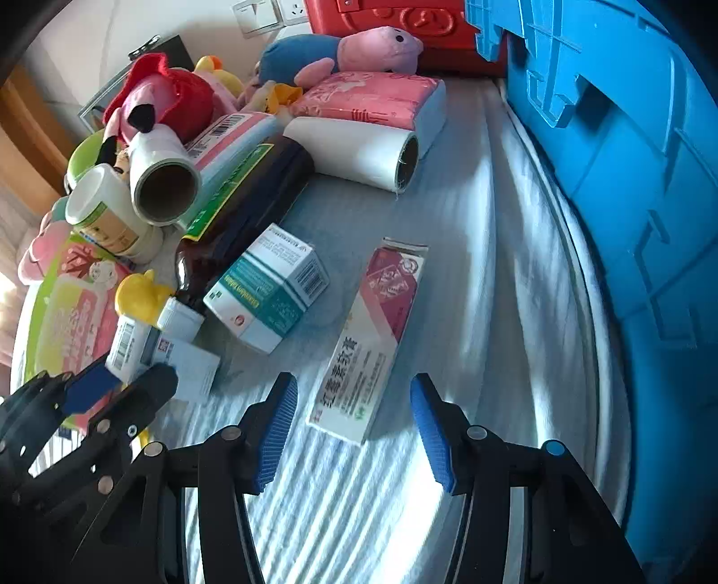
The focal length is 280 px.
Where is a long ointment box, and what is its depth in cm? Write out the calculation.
Pixel: (368, 346)
Endpoints: (342, 328), (398, 349)
Size in the image = sqrt((398 - 342)^2 + (349 - 328)^2) = 60 px
Actual size: about 2.8 cm
Distance from the camera = focal length * actual size / size in the image = 280 * 2.8 / 60 = 13.1 cm
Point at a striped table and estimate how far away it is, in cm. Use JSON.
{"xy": [494, 225], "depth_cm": 16.6}
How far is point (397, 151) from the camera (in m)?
0.153
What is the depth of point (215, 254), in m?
0.136
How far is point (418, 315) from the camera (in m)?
0.154
